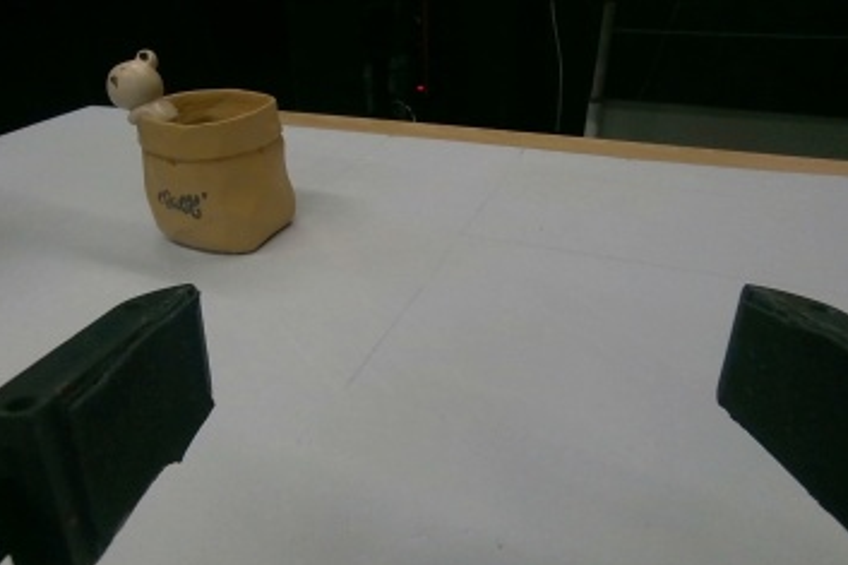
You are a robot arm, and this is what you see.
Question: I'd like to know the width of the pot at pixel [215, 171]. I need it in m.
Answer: 0.079 m.

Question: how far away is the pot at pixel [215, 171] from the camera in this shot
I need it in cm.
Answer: 27.2 cm.

